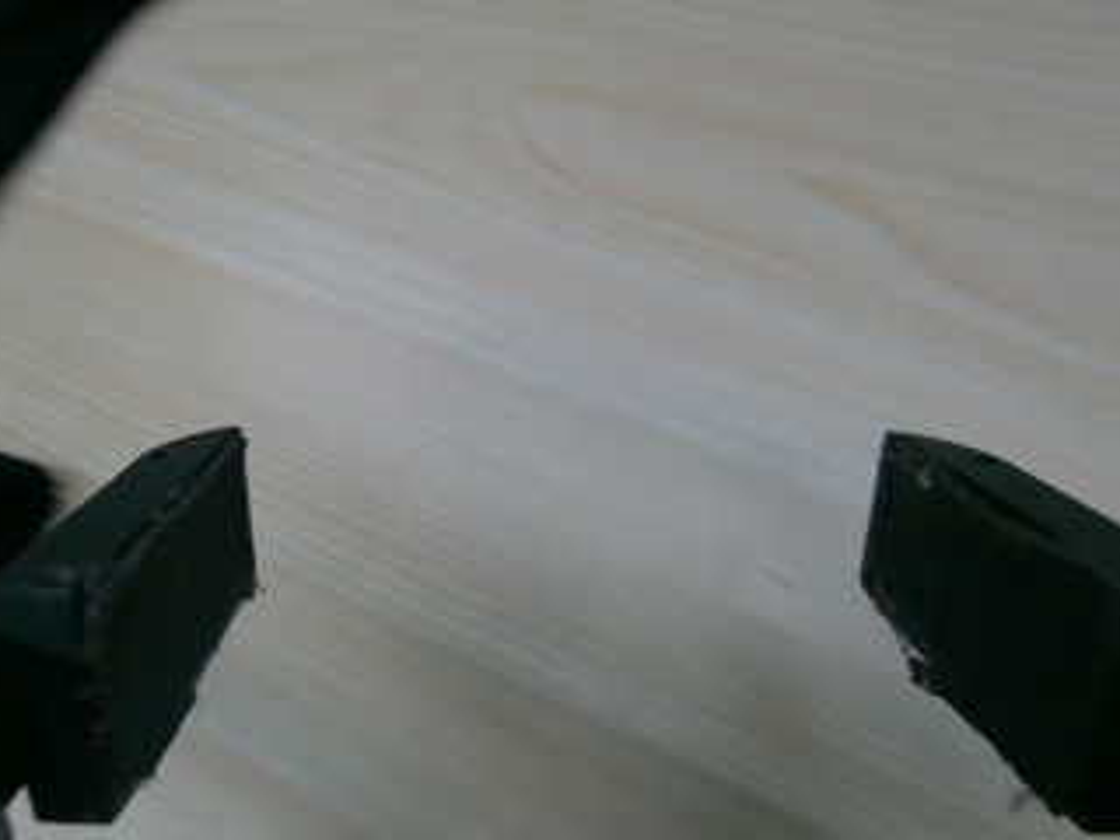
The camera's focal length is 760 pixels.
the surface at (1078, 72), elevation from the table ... 0mm
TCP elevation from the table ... 24mm
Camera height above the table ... 127mm
